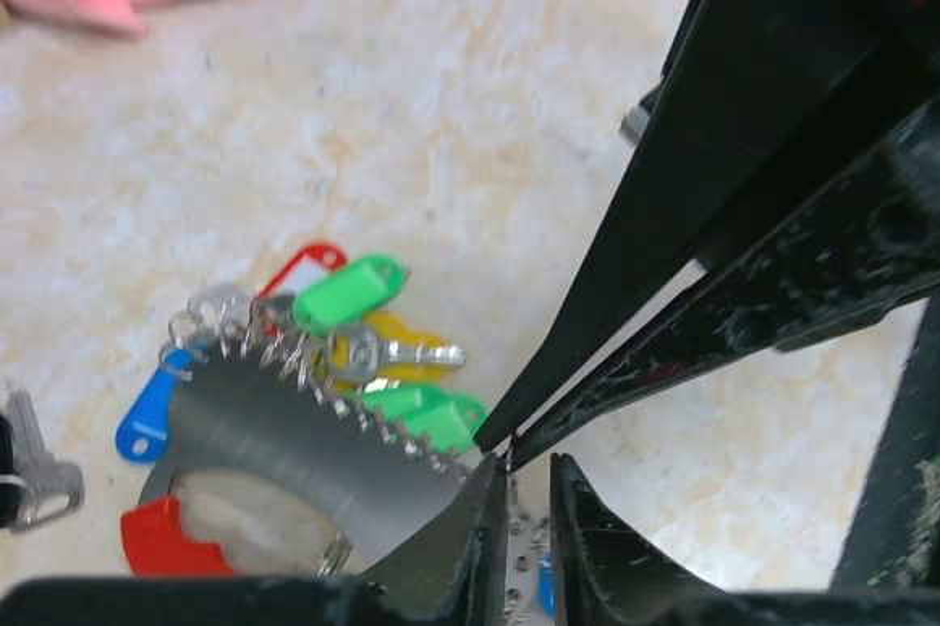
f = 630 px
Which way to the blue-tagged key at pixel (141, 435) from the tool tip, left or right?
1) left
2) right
1)
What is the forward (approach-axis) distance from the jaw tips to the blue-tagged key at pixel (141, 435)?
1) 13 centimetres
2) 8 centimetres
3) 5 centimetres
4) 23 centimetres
3)
